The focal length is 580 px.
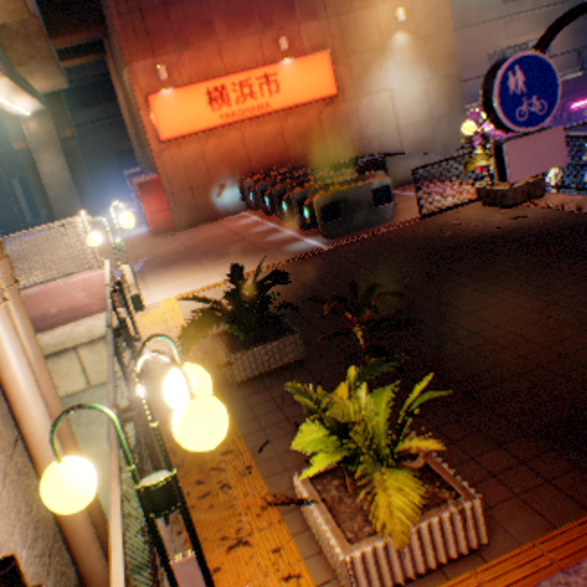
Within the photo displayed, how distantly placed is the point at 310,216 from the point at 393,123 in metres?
10.1

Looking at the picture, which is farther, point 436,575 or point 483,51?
point 483,51

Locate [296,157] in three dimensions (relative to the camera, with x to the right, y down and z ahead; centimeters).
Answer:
(6, -506, 2098)

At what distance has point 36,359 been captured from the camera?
162 inches

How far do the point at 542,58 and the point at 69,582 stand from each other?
5182mm

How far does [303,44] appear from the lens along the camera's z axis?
20093 mm

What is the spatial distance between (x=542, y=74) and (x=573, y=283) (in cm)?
474

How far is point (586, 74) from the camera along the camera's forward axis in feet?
95.3

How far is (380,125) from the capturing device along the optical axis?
21.7 metres

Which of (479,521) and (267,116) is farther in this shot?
(267,116)

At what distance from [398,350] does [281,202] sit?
1002 cm

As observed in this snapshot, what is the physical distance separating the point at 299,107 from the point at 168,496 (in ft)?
62.8

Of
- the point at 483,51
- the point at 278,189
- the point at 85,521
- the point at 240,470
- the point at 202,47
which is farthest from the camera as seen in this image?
the point at 483,51

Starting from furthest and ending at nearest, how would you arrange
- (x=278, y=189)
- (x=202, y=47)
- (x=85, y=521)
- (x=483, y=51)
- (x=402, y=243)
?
(x=483, y=51) → (x=202, y=47) → (x=278, y=189) → (x=402, y=243) → (x=85, y=521)

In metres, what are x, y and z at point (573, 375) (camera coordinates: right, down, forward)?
(2.81, 0.80, 6.01)

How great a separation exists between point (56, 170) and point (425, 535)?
31144 millimetres

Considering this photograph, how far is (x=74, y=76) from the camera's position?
1563 inches

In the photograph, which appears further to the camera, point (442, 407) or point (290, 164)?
point (290, 164)

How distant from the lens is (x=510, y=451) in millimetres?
5154

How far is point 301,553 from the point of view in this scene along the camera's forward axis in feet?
15.0

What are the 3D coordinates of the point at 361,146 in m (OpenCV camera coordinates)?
(2.52, -5.62, 21.68)

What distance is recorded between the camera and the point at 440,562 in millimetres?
4169

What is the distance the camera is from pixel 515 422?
5.51m
